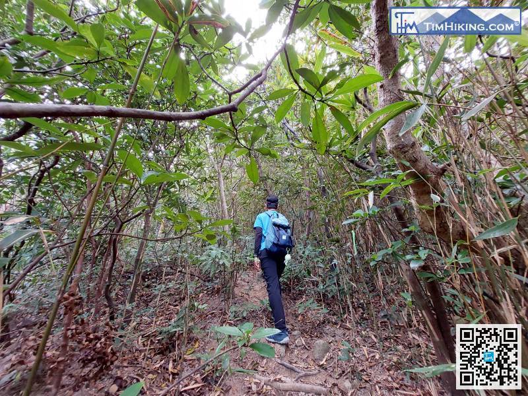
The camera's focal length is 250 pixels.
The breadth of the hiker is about 0.41 metres.
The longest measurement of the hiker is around 1.78 metres.
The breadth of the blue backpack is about 0.30 metres.
